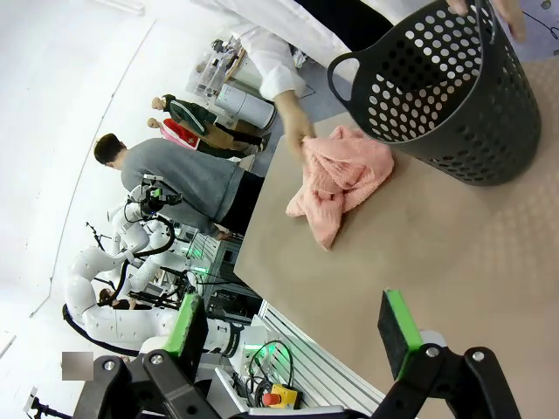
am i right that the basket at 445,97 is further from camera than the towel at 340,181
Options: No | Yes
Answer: No
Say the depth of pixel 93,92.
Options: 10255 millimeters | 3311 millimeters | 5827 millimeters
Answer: 3311 millimeters
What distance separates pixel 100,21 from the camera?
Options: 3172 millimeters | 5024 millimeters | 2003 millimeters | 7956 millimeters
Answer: 3172 millimeters
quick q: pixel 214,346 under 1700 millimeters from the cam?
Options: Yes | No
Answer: Yes
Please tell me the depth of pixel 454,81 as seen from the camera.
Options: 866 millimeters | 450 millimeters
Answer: 450 millimeters
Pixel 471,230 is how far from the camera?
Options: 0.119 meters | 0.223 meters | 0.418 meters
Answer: 0.418 meters
